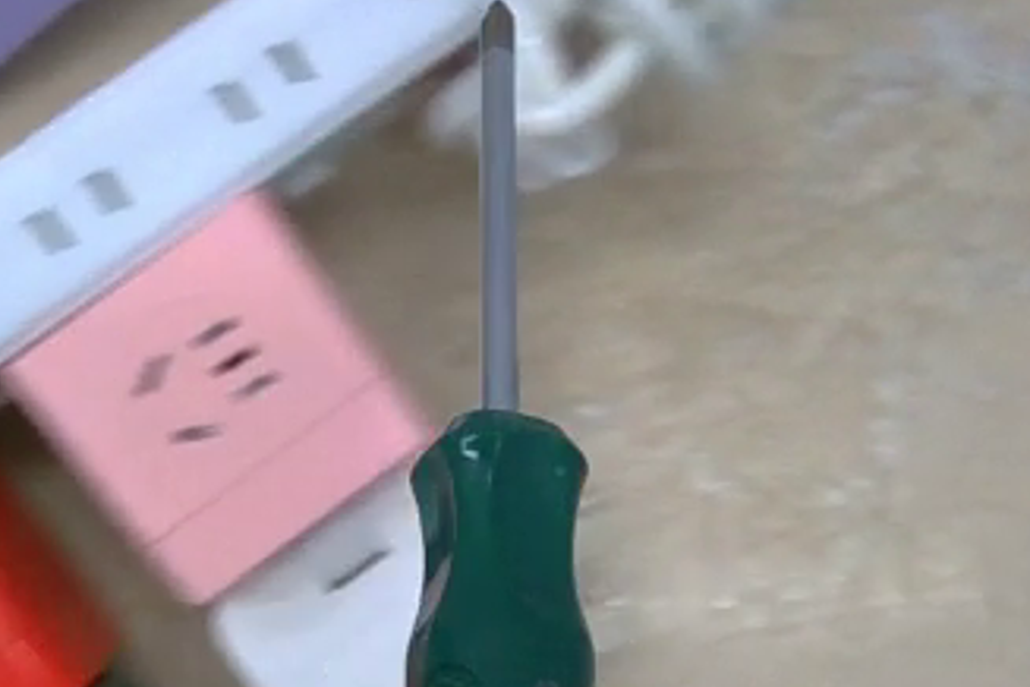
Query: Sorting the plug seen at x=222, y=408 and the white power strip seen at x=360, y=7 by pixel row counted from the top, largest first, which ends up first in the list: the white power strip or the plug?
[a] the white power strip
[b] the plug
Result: [b] the plug
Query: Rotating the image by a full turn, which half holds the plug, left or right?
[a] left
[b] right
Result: [a] left
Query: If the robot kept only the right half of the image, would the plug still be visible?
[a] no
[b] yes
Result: [a] no
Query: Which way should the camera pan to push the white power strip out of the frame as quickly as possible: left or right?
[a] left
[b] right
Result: [b] right
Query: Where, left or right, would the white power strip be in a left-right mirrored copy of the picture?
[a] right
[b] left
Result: [a] right
